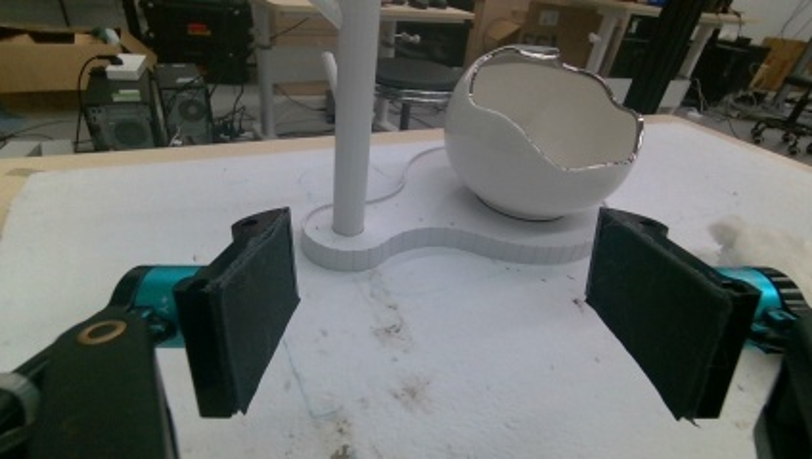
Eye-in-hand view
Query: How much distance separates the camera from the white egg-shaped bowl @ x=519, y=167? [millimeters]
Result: Close to 258 millimeters.
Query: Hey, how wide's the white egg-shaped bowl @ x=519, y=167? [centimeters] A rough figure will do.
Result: That'd be about 13 centimeters.
